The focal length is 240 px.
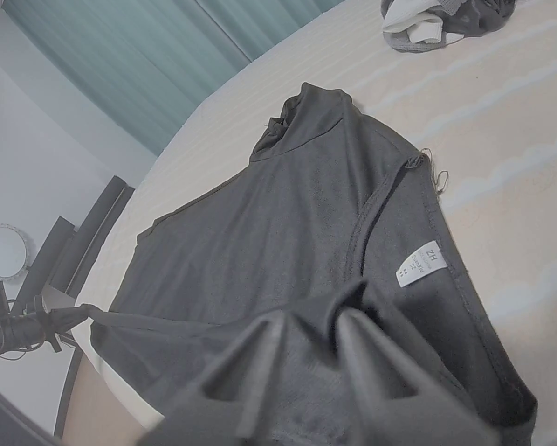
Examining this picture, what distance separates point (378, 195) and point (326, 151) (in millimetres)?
99

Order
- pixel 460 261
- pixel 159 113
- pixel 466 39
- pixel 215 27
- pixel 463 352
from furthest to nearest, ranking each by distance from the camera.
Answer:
pixel 159 113 → pixel 215 27 → pixel 466 39 → pixel 460 261 → pixel 463 352

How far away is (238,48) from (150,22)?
0.718 meters

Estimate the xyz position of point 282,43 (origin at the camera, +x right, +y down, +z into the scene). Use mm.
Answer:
(1, -885, 1006)

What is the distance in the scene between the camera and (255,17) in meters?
1.152

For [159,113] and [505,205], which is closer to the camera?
[505,205]

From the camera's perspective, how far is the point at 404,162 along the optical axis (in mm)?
169

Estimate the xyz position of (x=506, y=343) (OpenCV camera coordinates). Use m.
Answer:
(0.108, 0.064, 0.083)

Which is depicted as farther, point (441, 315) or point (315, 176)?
point (315, 176)

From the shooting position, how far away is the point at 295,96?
0.373m

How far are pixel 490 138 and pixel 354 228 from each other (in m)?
0.129

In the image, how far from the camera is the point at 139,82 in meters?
1.724

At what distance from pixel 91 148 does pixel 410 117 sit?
270.3cm

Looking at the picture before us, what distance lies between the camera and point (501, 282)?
0.098 metres

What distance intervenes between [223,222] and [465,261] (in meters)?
0.274

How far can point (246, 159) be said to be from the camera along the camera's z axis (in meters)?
0.400

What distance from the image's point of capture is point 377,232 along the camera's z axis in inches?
6.61

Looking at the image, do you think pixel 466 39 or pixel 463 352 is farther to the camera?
pixel 466 39

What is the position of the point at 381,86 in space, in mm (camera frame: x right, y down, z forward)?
(129, -171, 258)

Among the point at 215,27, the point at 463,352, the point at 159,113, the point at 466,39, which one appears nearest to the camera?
the point at 463,352

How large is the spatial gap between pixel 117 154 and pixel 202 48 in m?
1.448

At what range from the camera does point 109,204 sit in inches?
82.93

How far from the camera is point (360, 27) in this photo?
428 mm
